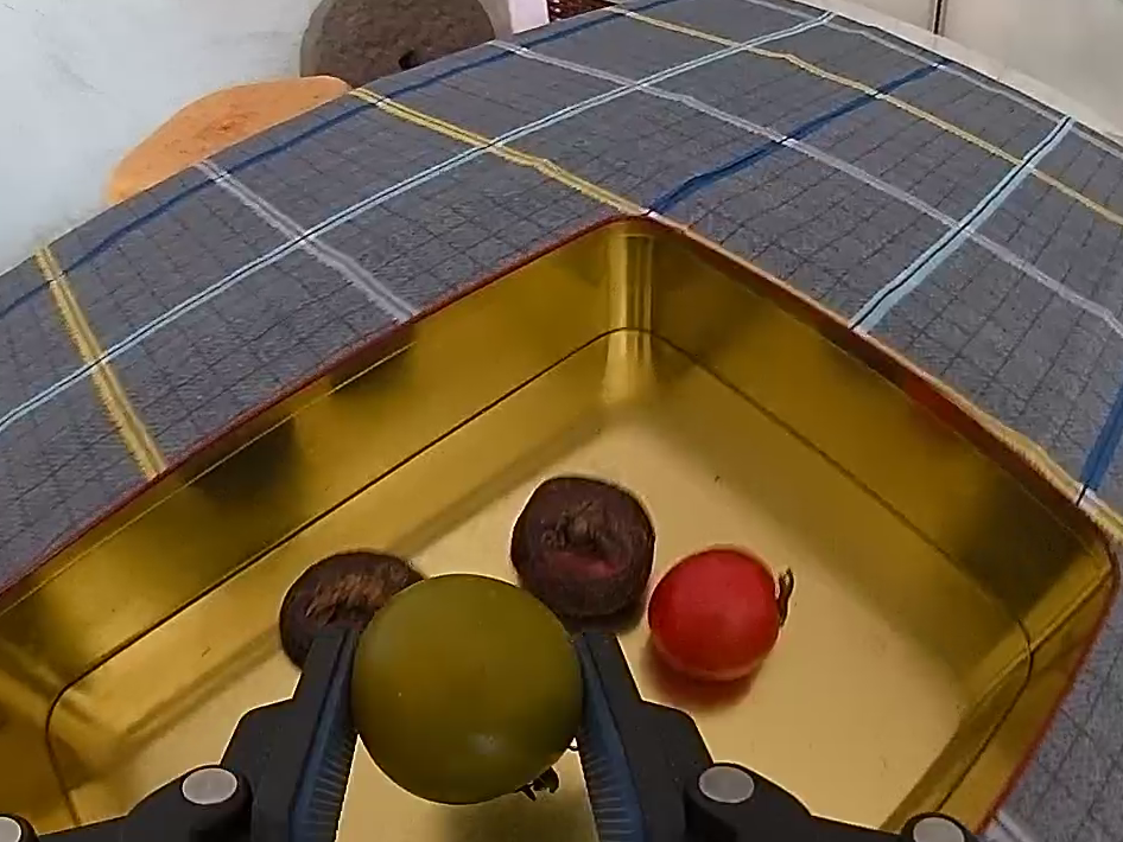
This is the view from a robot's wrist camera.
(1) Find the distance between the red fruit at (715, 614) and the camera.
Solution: 152 mm
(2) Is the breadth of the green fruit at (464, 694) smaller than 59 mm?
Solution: yes
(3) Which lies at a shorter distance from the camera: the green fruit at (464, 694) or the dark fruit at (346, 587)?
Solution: the green fruit
